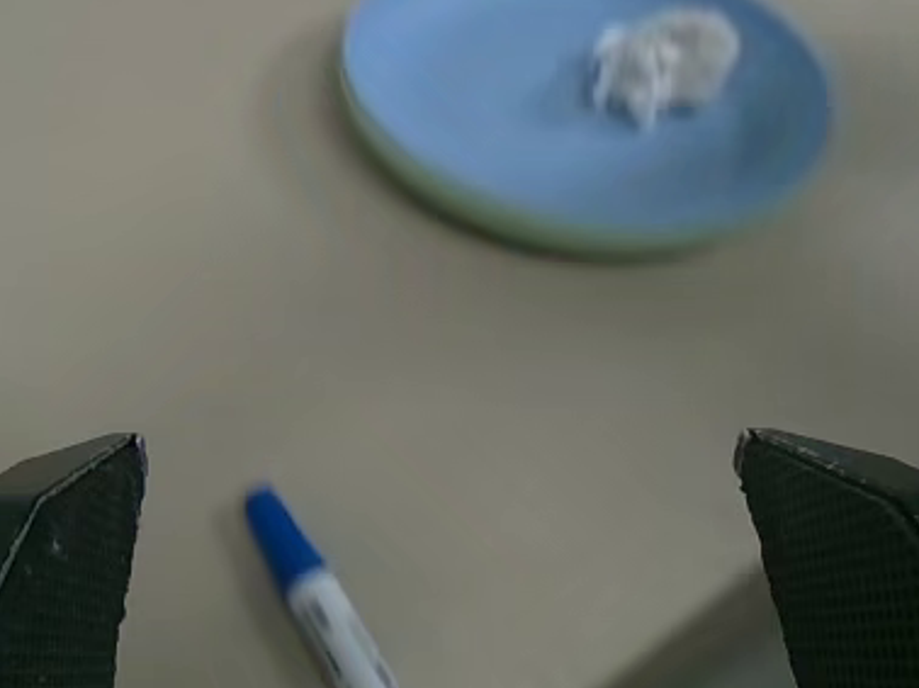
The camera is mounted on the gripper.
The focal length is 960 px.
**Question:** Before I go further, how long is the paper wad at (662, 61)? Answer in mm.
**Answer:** Roughly 65 millimeters.

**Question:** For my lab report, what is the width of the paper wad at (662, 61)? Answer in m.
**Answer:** roughly 0.043 meters

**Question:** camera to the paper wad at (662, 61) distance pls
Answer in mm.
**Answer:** It's about 384 millimeters away.

